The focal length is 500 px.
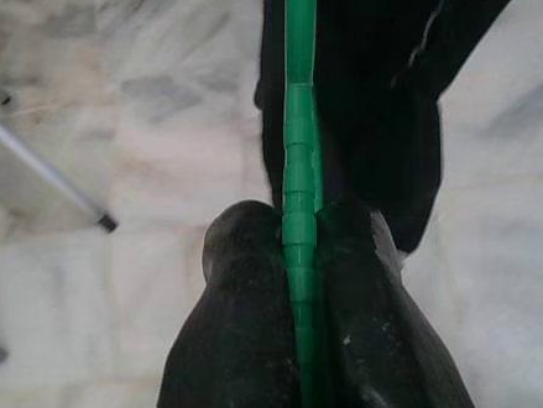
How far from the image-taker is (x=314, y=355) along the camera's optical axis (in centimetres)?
7.0

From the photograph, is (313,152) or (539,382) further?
(539,382)

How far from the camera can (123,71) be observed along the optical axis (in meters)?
1.01

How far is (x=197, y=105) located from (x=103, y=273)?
35.5 cm

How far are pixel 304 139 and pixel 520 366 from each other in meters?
0.72

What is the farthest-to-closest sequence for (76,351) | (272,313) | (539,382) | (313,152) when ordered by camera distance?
(76,351), (539,382), (313,152), (272,313)

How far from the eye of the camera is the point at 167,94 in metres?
0.96

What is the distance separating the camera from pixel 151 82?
0.99 meters

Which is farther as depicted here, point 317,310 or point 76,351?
point 76,351

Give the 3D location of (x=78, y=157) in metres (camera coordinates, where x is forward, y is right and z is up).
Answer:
(0.951, -0.373, 0.089)

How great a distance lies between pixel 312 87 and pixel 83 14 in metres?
1.16

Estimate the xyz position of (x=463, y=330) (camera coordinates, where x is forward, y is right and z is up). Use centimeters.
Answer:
(72.5, 27.6, -18.4)

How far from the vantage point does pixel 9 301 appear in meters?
0.87

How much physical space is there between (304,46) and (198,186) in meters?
0.79

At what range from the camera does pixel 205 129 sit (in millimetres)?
921

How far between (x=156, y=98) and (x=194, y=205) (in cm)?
24.8

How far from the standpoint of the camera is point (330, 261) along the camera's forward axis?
74 millimetres

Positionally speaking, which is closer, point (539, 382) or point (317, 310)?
point (317, 310)

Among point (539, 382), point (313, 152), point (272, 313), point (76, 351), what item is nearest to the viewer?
point (272, 313)

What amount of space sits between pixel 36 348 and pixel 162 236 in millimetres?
287

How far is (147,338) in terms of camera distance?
0.81 meters

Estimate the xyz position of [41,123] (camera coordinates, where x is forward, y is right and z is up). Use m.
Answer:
(1.005, -0.472, 0.166)

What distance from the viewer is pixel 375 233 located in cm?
8.3
